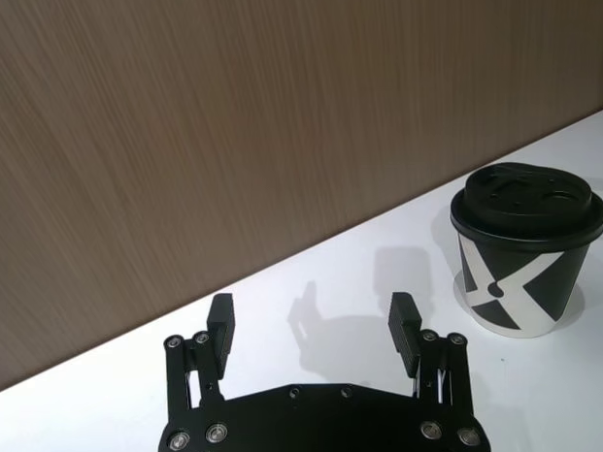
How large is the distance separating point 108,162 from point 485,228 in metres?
0.284

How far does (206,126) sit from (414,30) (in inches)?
9.38

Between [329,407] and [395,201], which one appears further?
[395,201]

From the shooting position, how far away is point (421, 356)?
13.2 centimetres

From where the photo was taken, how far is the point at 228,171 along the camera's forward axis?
1.181 ft

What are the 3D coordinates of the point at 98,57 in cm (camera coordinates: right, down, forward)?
(-14.9, -12.3, 27.8)

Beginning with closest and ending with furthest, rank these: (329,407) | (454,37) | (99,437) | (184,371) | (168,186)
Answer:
(329,407)
(184,371)
(99,437)
(168,186)
(454,37)

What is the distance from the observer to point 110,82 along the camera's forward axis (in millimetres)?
287

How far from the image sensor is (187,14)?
0.294 meters

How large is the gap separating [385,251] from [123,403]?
0.279 m

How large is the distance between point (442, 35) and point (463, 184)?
18.1 cm

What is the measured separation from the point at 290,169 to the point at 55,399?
29.8 cm

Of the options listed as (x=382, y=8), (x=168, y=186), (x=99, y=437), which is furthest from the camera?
(x=382, y=8)

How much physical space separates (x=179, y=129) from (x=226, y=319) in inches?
8.86

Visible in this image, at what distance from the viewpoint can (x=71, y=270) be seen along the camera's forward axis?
0.328 meters

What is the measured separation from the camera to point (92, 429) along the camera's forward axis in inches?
11.44

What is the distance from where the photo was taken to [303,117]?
0.375 m

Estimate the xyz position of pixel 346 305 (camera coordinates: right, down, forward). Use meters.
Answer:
(0.041, 0.072, 0.348)

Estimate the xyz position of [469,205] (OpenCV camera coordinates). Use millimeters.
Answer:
(108, -13, 247)

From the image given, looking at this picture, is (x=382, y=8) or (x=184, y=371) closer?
(x=184, y=371)

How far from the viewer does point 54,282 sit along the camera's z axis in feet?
1.068

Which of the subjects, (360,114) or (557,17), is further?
(557,17)

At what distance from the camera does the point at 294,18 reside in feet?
1.101
